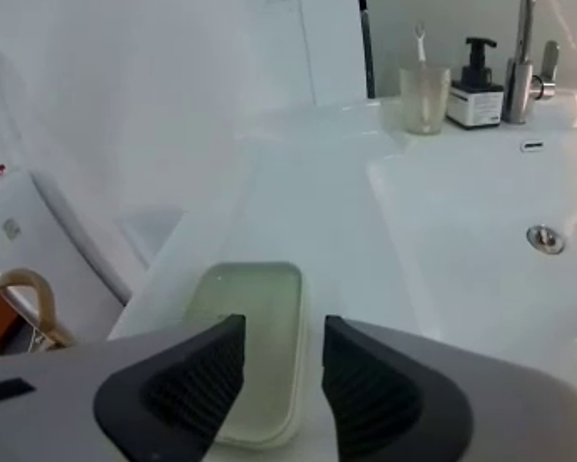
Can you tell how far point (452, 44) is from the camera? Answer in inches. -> I'd estimate 16.0in.
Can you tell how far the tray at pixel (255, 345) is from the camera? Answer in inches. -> I'd estimate 6.0in.
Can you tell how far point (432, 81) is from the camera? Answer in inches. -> I'd estimate 11.3in.
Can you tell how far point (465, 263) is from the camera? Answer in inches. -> I'd estimate 12.2in.
